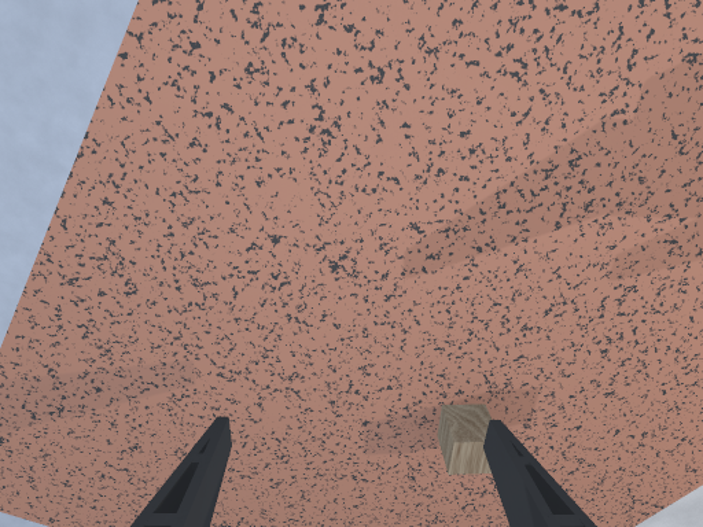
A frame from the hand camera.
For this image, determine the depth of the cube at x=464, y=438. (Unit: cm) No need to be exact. Roughly 21 centimetres
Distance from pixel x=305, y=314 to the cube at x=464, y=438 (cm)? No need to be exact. Roughly 11 centimetres
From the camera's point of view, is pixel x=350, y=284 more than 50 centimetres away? No
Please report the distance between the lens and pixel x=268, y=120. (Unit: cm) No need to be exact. Roughly 16 centimetres
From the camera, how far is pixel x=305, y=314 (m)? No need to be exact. Roughly 0.20 metres
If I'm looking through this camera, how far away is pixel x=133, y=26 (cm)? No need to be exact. Roughly 14 centimetres
